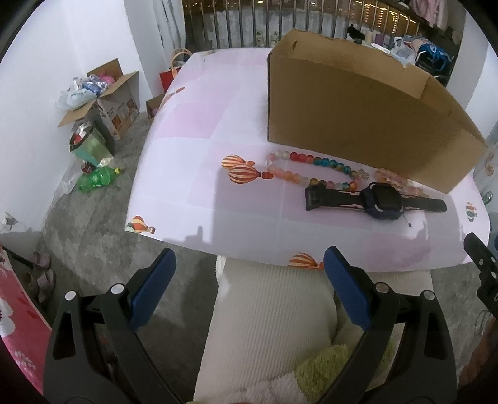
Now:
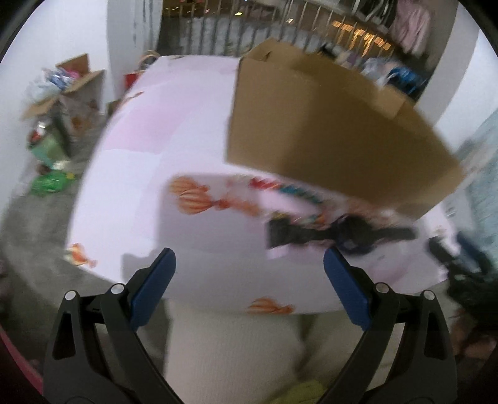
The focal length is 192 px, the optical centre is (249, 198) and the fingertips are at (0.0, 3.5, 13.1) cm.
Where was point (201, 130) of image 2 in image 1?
[243, 116]
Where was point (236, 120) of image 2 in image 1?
[272, 105]
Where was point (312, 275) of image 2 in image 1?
[345, 235]
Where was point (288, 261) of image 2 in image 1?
[323, 222]
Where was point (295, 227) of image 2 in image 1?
[329, 193]
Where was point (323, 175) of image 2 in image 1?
[354, 148]
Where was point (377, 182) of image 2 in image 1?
[403, 154]
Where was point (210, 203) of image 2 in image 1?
[255, 175]
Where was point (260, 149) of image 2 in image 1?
[296, 127]
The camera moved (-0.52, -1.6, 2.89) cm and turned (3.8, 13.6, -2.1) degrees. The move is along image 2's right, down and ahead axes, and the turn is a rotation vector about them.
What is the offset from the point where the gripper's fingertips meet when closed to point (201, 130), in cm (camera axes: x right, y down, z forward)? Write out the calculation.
Same point in image 1: (243, 116)
Lens distortion: small
Corrected for the turn = (243, 116) rotated by (-3.8, -13.6, 2.1) degrees = (200, 127)
Parallax in y = 127 - 130 = -3 px, too small to triangulate
Estimated depth ~ 22.2 cm
Right of the camera ~ -6.0 cm
Down from the camera ~ -8.3 cm
From the fingertips = (right, down, depth) - fingertips = (-6.0, -8.3, 22.2) - (0.0, 3.5, 13.1) = (-6.0, -11.8, 9.1) cm
Between the fingers? no
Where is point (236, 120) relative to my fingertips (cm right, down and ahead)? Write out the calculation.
Same point in image 1: (272, 105)
Lens distortion: small
Corrected for the turn = (272, 105) rotated by (-3.8, -13.6, 2.1) degrees = (229, 121)
Parallax in x = 229 - 236 = -7 px, too small to triangulate
Estimated depth ~ 16.1 cm
Right of the camera ~ -1.2 cm
Down from the camera ~ -7.0 cm
From the fingertips = (right, down, depth) - fingertips = (-1.2, -7.0, 16.1) - (0.0, 3.5, 13.1) = (-1.2, -10.5, 3.0) cm
Between the fingers? no
